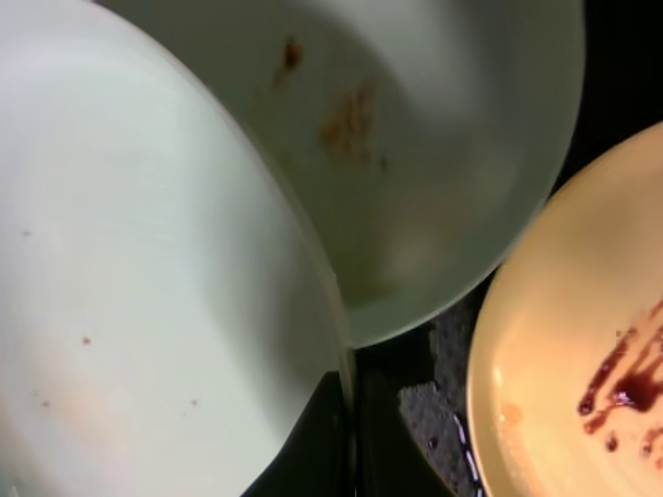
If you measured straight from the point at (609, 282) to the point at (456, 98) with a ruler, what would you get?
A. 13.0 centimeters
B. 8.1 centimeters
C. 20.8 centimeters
B. 8.1 centimeters
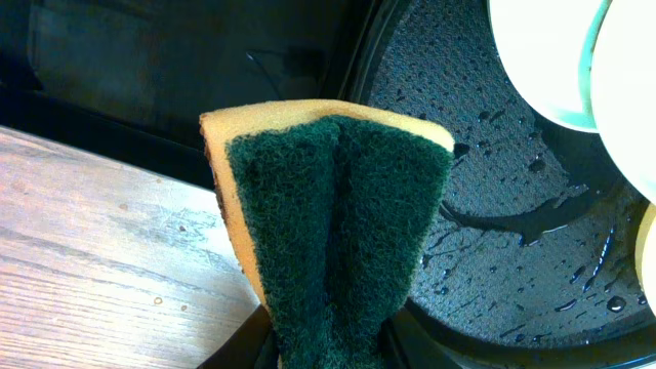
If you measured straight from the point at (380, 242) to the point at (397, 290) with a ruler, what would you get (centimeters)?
1.2 centimeters
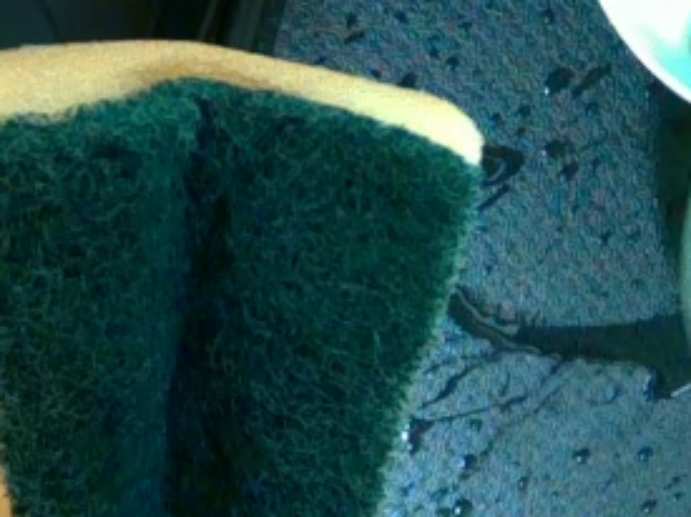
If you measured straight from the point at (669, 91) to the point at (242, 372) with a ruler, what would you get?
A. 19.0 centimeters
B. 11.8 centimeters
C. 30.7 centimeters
A. 19.0 centimeters
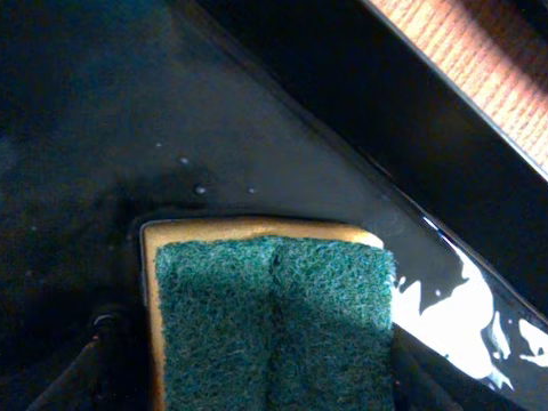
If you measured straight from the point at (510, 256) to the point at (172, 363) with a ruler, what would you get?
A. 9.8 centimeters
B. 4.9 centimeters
A. 9.8 centimeters
